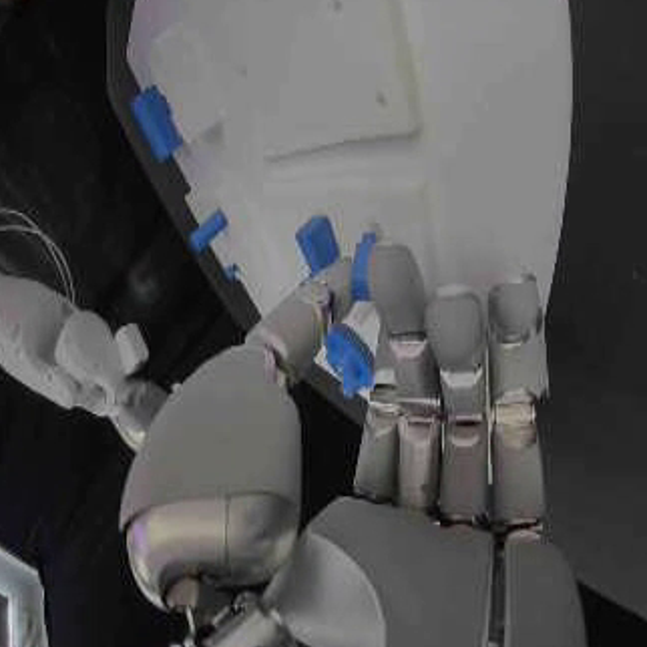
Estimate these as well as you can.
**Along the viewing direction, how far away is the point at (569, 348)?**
9.6 centimeters

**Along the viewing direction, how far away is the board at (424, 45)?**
7.0 centimeters

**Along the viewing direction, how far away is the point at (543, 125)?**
5.9 centimeters

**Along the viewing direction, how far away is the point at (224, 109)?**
16.5 centimeters

